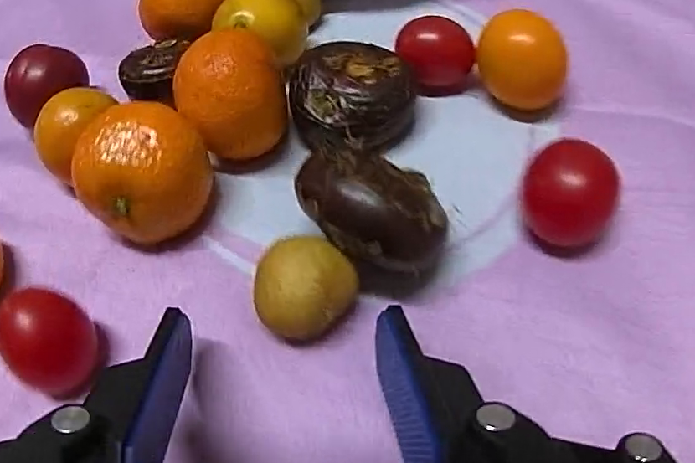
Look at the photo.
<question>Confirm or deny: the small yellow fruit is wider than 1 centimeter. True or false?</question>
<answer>True</answer>
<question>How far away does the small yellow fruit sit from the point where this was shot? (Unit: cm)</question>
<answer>11.9 centimeters</answer>
